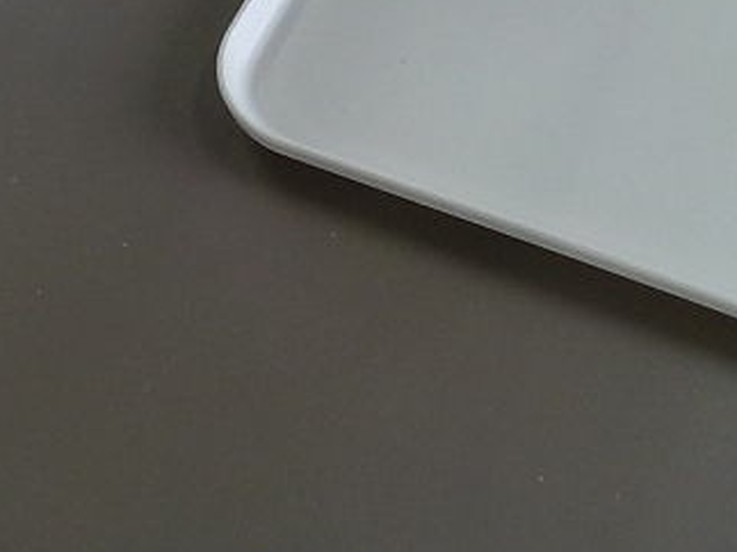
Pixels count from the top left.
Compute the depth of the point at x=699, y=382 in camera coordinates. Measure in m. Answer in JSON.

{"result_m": 0.303}

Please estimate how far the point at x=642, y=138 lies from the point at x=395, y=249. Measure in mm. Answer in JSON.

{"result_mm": 84}

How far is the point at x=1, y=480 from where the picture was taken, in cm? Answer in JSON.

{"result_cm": 28.6}

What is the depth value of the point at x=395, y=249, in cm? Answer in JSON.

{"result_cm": 31.8}

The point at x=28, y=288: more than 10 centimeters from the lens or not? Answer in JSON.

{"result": true}

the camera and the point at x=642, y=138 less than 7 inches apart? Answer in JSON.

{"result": false}

